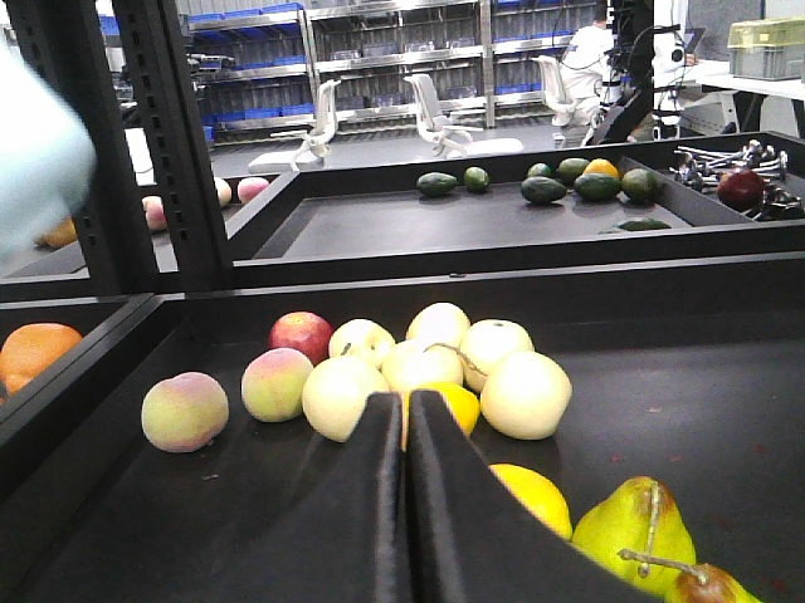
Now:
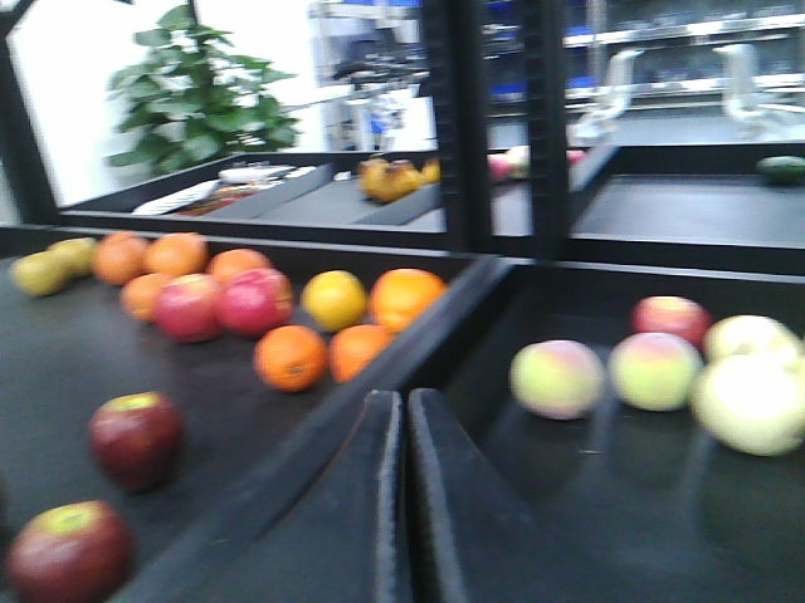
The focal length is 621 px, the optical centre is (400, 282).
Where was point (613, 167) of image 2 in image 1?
[298, 192]
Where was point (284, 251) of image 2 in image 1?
out of view
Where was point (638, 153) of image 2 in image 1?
[318, 178]
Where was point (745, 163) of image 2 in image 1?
[409, 180]
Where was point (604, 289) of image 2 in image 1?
[252, 313]
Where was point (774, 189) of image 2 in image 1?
[425, 201]
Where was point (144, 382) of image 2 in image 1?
out of view
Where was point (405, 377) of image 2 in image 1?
[1, 448]
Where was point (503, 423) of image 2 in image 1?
[131, 468]
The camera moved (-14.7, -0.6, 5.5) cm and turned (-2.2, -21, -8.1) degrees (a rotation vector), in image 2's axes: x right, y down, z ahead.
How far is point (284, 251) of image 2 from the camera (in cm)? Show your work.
In image 1: out of view, so can't triangulate
Depth by eye ≈ 104.0 cm
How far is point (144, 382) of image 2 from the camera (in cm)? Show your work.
In image 1: out of view, so can't triangulate
Depth by eye ≈ 77.1 cm
